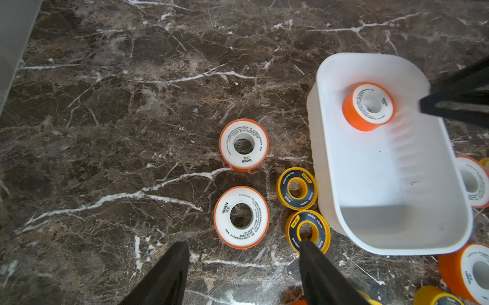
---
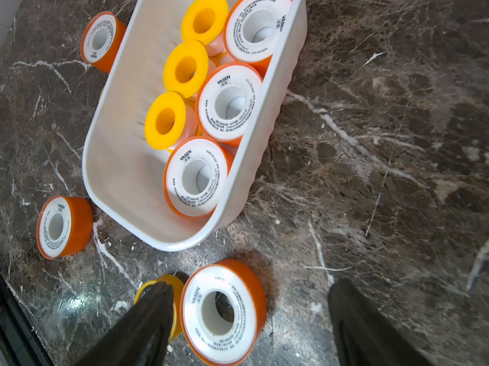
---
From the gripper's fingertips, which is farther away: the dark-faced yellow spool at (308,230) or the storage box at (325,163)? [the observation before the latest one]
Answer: dark-faced yellow spool
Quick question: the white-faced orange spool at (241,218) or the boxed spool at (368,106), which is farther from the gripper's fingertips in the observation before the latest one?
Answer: boxed spool
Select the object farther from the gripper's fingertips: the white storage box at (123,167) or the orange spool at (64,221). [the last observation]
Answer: orange spool
